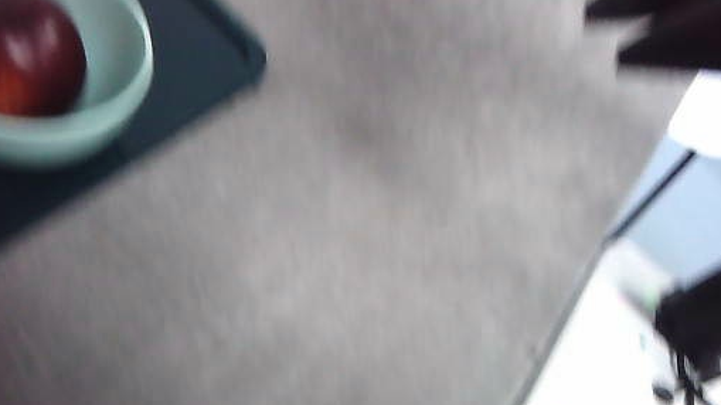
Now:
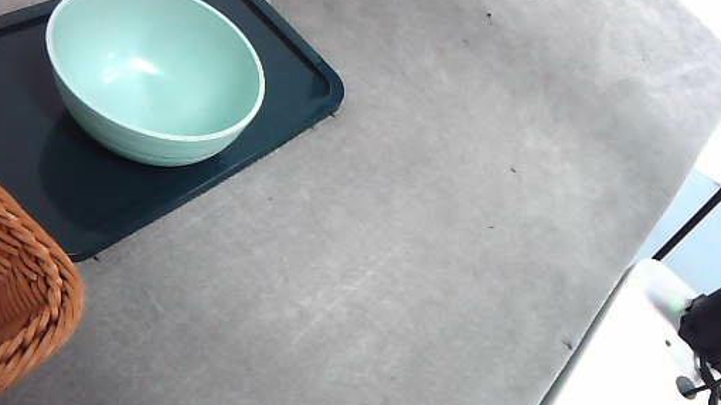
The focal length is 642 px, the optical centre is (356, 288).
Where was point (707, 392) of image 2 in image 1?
[683, 393]
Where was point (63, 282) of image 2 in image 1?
out of view
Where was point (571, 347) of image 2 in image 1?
[535, 353]
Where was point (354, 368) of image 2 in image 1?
[282, 404]
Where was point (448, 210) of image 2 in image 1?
[393, 199]
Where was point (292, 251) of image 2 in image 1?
[203, 262]
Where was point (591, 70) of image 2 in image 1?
[553, 26]
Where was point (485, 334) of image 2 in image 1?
[437, 347]
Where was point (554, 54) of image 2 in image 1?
[512, 9]
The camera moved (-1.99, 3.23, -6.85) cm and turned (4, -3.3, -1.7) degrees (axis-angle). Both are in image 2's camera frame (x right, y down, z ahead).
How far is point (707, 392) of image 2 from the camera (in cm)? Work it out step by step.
Same point in image 1: (683, 393)
Lens distortion: small
Corrected for the turn = (683, 393) rotated by (-4, 3.3, 1.7) degrees = (732, 455)
Shift in y = 455 - 392 = 63 px
Pixels from centre = 455 - 288 = 167 px
Depth = (focal length · move down - pixels from centre · move ahead) / shift = (642 · 3.23 - 167 · (-6.85)) / 63 = (2073.66 - (-1143.95)) / 63 = 3217.61 / 63 = 51.1 cm
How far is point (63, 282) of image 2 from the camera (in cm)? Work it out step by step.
Same point in image 1: out of view, so can't triangulate
Depth ≈ 28.2 cm
